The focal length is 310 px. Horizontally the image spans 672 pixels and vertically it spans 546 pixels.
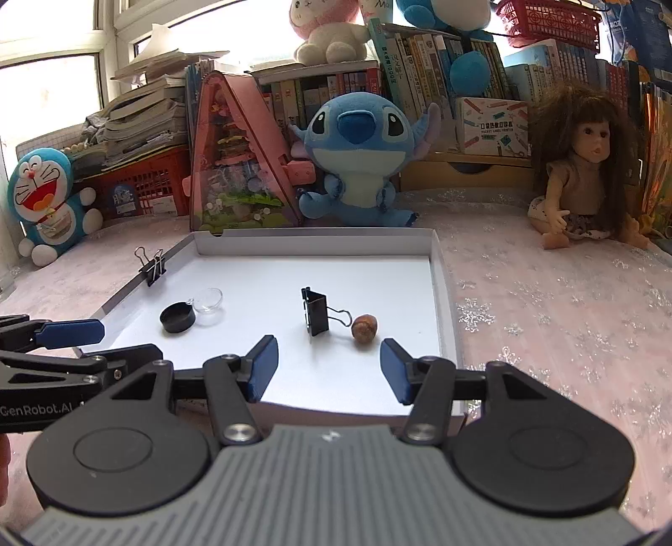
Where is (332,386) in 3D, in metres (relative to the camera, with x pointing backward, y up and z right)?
(-0.199, -0.079, 0.000)

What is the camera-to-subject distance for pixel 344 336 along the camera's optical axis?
0.240 m

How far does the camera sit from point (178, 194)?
539mm

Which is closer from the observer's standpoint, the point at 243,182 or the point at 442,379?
the point at 442,379

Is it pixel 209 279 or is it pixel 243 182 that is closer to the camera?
pixel 209 279

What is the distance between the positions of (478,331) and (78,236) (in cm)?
74.6

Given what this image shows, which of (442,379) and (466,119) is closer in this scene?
(442,379)

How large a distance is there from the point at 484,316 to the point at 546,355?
0.066m

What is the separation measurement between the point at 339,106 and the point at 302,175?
0.383ft

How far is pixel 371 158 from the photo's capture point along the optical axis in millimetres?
379

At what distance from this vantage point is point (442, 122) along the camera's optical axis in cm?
47.1

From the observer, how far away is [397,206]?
1.498 ft

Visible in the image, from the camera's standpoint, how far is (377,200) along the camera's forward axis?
1.320 ft

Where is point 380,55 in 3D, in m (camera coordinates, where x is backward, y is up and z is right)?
(-0.435, 0.355, 0.082)

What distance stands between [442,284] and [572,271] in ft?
0.597

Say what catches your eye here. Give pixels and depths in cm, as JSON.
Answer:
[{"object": "binder clip", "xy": [316, 311], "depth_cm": 23.6}, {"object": "small brown nut", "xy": [363, 329], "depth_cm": 22.6}]

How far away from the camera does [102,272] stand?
0.380m

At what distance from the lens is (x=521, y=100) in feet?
1.375
